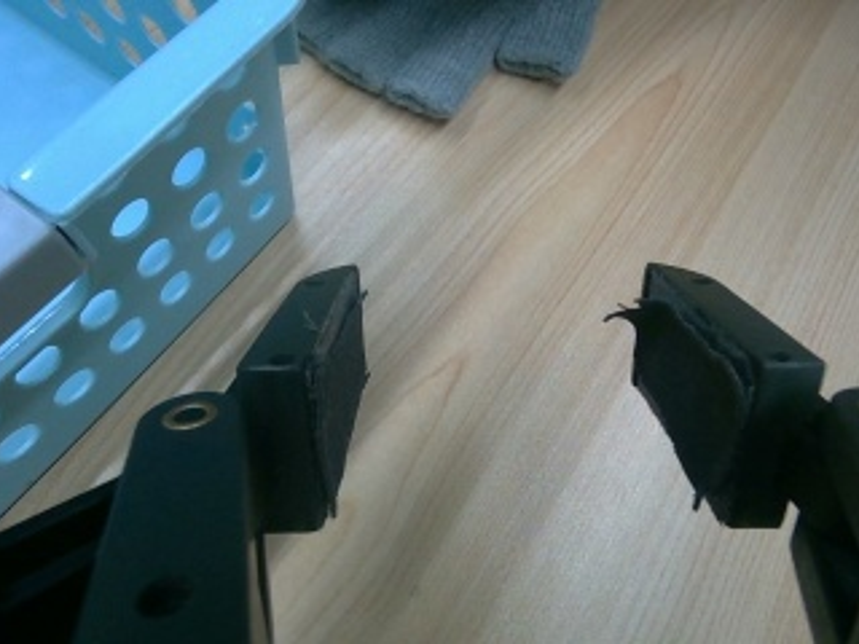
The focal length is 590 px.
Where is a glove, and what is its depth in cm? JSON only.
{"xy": [412, 49], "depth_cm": 19.6}
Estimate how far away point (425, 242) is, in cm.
17.7
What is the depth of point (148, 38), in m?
0.15
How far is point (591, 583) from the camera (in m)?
0.15
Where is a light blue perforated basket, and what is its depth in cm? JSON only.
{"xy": [167, 205], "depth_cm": 11.6}
